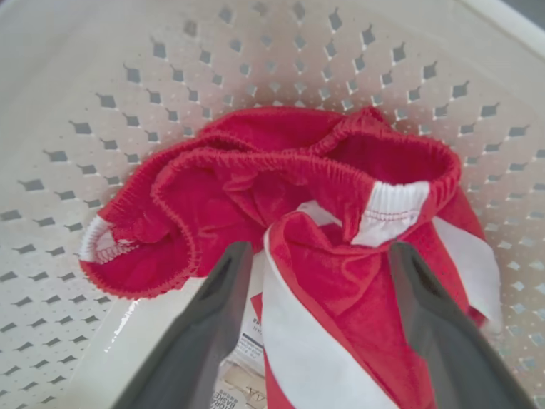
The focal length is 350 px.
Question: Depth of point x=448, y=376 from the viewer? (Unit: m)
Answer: 0.061 meters.

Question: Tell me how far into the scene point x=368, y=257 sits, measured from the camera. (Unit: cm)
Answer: 14.8 centimeters.

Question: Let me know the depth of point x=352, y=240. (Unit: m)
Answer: 0.144 meters.

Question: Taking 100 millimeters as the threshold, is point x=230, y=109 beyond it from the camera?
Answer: Yes.

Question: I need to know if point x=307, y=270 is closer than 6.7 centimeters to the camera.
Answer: No.

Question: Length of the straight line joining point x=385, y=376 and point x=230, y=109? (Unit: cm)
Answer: 15.1 centimeters.

